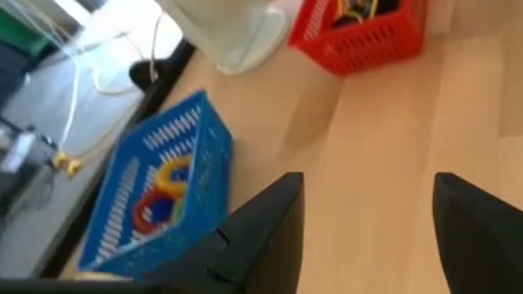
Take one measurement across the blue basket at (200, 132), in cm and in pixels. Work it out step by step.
Actual size: about 13.8 cm
Edge pixels: (88, 232), (231, 147)
Size in the image = sqrt((231 - 88)^2 + (232 - 147)^2) = 166 px
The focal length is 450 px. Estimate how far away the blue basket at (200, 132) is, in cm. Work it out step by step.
Distance = focal length * actual size / size in the image = 450 * 13.8 / 166 = 37.4 cm
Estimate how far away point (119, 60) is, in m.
3.49
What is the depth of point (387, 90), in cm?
37.1
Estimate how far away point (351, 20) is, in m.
0.41
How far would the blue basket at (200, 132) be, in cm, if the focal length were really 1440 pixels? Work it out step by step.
Distance = focal length * actual size / size in the image = 1440 * 13.8 / 166 = 119.7 cm
